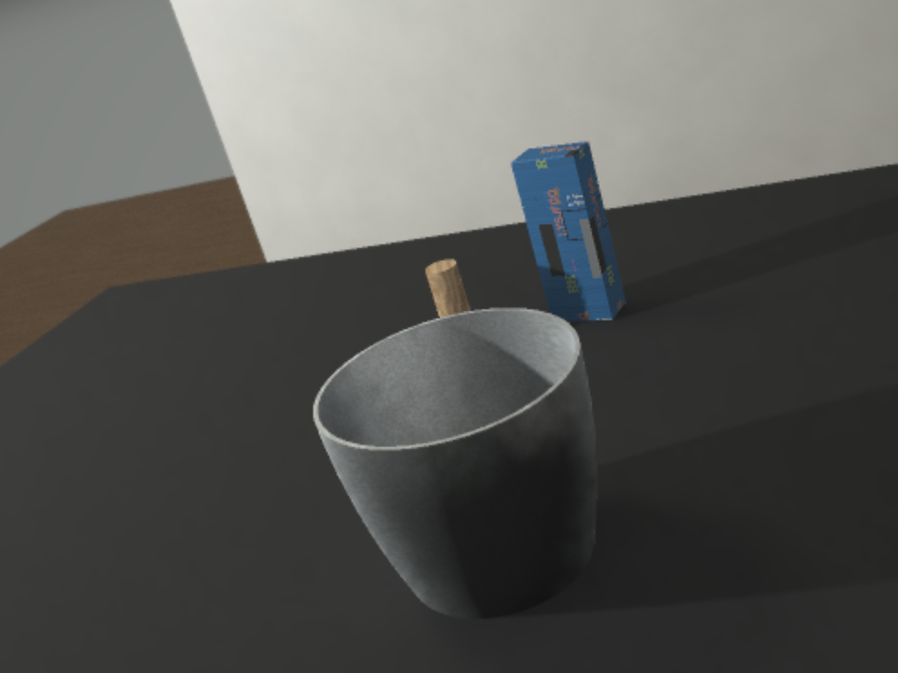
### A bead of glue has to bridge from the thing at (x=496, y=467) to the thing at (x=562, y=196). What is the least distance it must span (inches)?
Approximately 5.5 inches

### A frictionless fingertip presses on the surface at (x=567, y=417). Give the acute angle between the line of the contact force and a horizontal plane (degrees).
Approximately 3°

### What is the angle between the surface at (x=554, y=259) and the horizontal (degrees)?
Approximately 90°

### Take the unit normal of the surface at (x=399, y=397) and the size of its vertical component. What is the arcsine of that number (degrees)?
Approximately 6°

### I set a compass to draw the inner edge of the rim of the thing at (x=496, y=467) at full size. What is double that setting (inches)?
Approximately 3.7 inches

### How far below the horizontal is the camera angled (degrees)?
Approximately 24°

